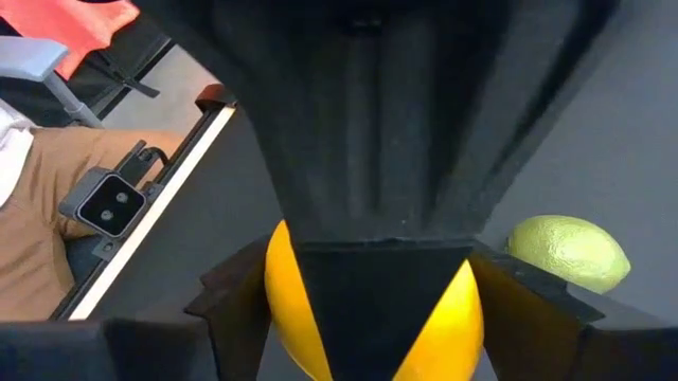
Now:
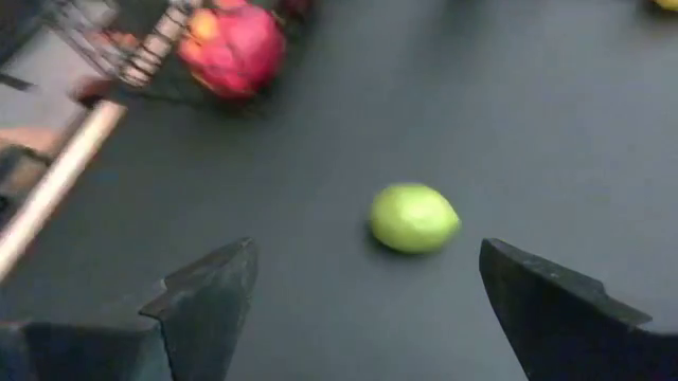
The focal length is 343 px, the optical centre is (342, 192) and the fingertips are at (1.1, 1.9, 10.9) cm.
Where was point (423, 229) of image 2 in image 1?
[582, 271]
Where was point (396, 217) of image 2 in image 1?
[546, 255]
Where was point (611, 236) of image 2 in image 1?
out of view
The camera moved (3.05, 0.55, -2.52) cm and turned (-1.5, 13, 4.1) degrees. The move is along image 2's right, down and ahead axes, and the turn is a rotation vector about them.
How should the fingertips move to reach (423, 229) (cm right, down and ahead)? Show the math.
Same point in image 1: (582, 271)
Lens distortion: small
Without the rotation = (582, 271) rotated by (1.5, -13, -4.1) degrees = (484, 240)
Disparity in x = 484 - 423 = 61 px
Pixels from centre = 484 - 342 = 142 px
Depth = (focal length × move right - pixels from centre × move ahead) / disparity = (343 × 3.05 - 142 × (-2.52)) / 61 = (1046.15 - (-357.84)) / 61 = 1403.99 / 61 = 23.0 cm
Right of the camera = (x - centre x) × depth / focal length = (423 - 342) × 23.0 / 343 = 5.4 cm
Down from the camera = (y - centre y) × depth / focal length = (229 - 192) × 23.0 / 343 = 2.5 cm
From the fingertips = (right, down, depth) - fingertips = (5.4, 2.5, 23.0) - (1.1, 1.9, 10.9) = (4.3, 0.6, 12.1) cm
If I closed now, would that point be between the fingertips? no
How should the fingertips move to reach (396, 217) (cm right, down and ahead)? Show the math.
Same point in image 1: (546, 255)
Lens distortion: small
Without the rotation = (546, 255) rotated by (1.5, -13, -4.1) degrees = (454, 229)
Disparity in x = 454 - 396 = 58 px
Pixels from centre = 454 - 342 = 112 px
Depth = (focal length × move right - pixels from centre × move ahead) / disparity = (343 × 3.05 - 112 × (-2.52)) / 58 = (1046.15 - (-282.24)) / 58 = 1328.39 / 58 = 22.9 cm
Right of the camera = (x - centre x) × depth / focal length = (396 - 342) × 22.9 / 343 = 3.6 cm
Down from the camera = (y - centre y) × depth / focal length = (217 - 192) × 22.9 / 343 = 1.7 cm
From the fingertips = (right, down, depth) - fingertips = (3.6, 1.7, 22.9) - (1.1, 1.9, 10.9) = (2.5, -0.2, 12.0) cm
If I closed now, would that point be between the fingertips? no
